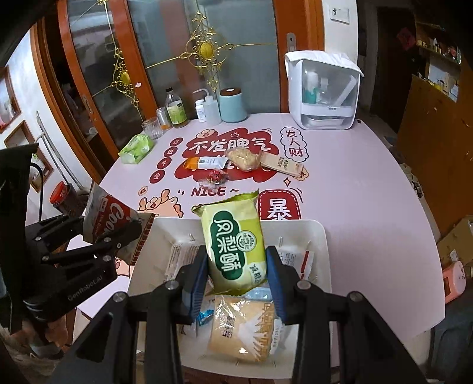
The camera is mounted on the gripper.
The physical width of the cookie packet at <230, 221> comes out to 34 mm.
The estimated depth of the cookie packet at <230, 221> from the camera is 109 mm.
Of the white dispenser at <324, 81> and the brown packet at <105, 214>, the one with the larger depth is the white dispenser.
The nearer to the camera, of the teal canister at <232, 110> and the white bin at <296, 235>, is the white bin.
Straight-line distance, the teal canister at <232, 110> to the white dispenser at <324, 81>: 368 mm.
